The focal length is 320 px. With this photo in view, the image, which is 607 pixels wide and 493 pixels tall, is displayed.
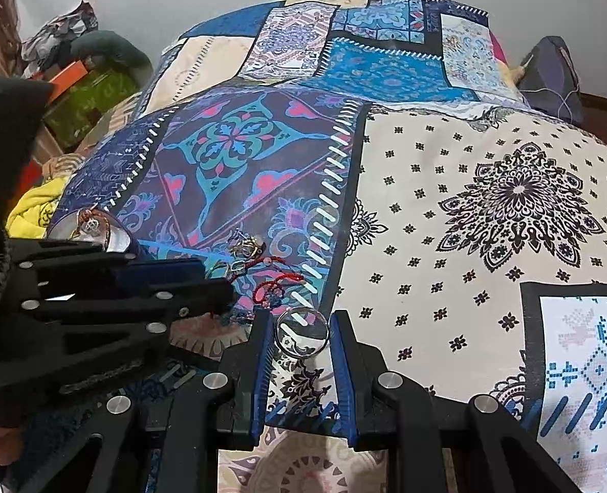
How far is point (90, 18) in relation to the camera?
111.4 centimetres

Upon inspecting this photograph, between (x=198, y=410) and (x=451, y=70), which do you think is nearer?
(x=198, y=410)

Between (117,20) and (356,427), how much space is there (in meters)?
2.002

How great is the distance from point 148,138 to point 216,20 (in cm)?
55.6

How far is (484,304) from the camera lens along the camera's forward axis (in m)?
0.107

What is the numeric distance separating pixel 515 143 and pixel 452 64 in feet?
1.401

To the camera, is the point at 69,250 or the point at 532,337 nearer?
the point at 532,337

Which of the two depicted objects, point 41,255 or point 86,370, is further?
point 41,255

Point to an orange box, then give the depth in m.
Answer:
(65,79), 1.057 m

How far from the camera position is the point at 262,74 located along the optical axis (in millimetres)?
502

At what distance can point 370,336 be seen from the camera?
14.0 centimetres

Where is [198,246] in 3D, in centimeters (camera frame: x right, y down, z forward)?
(-7.3, 0.0, 21.1)

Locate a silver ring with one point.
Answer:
(301, 332)

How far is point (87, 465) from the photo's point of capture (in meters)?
0.045

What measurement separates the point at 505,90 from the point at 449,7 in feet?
0.834

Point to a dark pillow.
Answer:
(552, 68)

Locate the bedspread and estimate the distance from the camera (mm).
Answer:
[486, 221], 142 mm

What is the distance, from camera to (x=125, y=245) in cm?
19.0

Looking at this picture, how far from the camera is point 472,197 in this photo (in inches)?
6.56

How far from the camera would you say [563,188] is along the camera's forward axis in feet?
0.426

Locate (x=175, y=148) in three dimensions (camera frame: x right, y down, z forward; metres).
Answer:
(-0.120, -0.092, 0.270)
